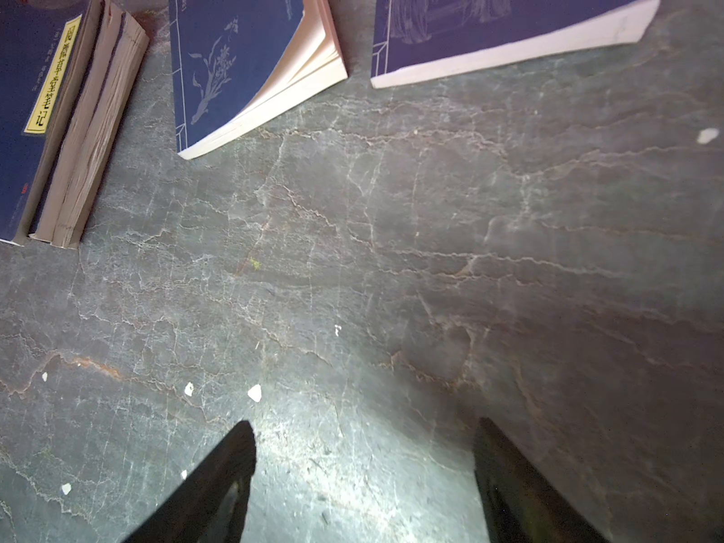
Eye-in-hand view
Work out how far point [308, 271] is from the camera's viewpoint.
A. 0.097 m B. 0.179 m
B.

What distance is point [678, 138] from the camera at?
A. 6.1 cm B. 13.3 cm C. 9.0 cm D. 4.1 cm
B.

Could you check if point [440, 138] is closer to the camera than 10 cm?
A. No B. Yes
A.

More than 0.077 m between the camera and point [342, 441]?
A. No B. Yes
B.

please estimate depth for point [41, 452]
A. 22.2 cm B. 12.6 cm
A.

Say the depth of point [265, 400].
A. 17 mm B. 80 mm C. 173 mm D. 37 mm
C.

